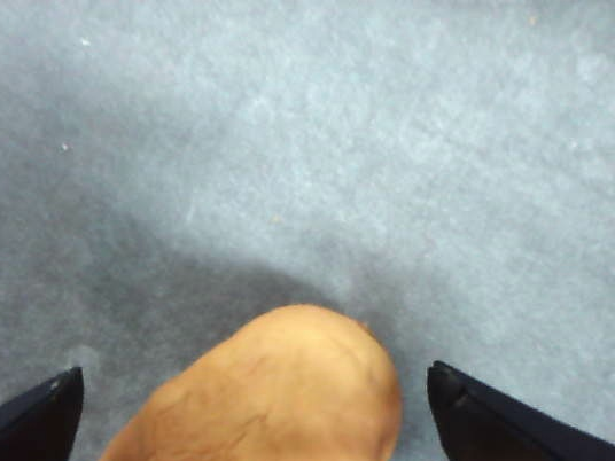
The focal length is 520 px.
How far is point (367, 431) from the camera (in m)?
0.120
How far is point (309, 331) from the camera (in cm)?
13.5
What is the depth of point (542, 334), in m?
0.171
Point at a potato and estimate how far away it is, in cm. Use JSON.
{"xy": [254, 442], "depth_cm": 11.5}
